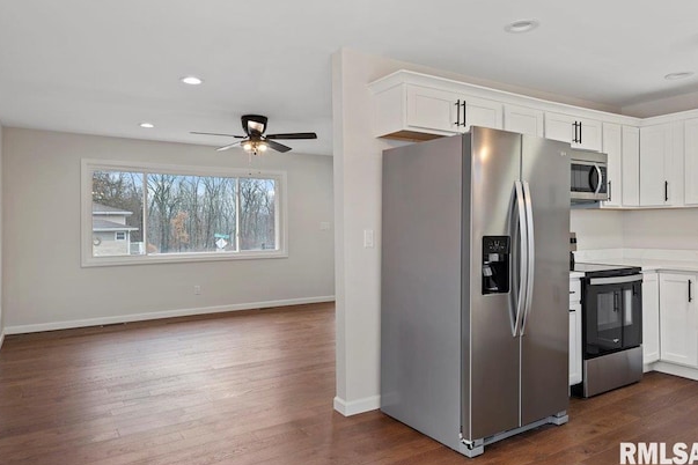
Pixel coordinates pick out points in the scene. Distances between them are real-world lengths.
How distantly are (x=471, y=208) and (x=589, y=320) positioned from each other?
1592 mm

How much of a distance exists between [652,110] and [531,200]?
9.13ft

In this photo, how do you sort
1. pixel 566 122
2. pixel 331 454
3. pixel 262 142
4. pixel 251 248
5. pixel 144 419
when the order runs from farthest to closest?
pixel 251 248
pixel 262 142
pixel 566 122
pixel 144 419
pixel 331 454

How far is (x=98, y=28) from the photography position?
2.86 meters

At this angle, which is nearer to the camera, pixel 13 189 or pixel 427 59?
pixel 427 59

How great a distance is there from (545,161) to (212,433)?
2588 mm

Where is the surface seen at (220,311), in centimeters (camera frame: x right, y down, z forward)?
(-187, 115, 704)

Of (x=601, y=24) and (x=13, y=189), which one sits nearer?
(x=601, y=24)

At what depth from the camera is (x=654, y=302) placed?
3.96 metres

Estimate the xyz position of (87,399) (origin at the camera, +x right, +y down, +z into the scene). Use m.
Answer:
(-1.91, 1.22, 3.53)

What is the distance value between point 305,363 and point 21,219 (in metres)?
3.97

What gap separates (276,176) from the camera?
24.8ft

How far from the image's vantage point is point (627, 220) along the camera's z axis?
4.82m

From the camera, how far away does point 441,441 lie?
2.76 m

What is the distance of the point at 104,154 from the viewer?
6.22 meters

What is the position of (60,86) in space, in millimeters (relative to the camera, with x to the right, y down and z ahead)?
(-2423, -1232, 4027)

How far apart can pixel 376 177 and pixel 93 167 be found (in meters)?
4.55

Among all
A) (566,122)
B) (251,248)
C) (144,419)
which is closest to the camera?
(144,419)

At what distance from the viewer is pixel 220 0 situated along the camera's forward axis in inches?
99.5

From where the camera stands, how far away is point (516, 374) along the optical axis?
9.08 feet

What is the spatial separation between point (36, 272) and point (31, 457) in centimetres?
384

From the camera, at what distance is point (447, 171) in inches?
107

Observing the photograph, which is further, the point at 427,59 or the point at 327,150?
the point at 327,150
